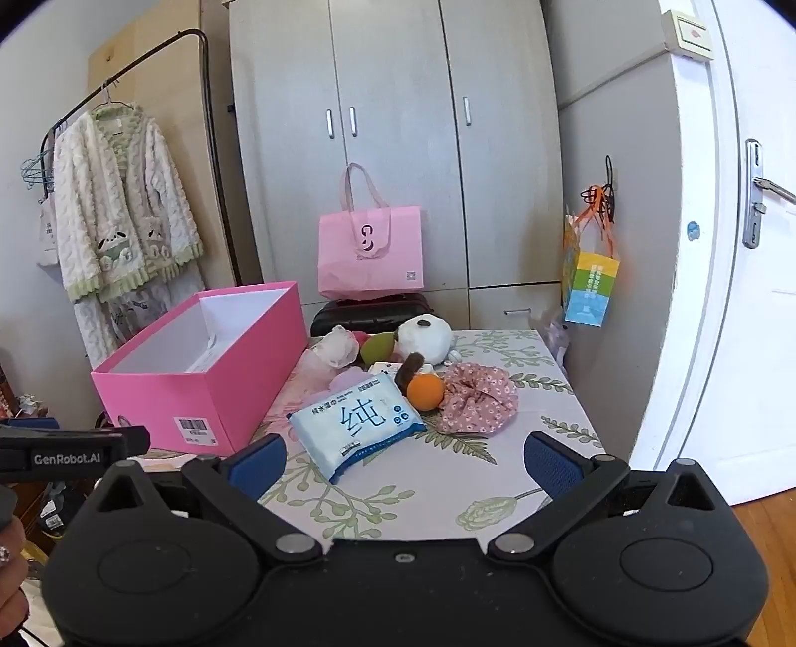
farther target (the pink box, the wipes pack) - The wipes pack
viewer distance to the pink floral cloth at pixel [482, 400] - 15.2 in
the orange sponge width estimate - 1.6 in
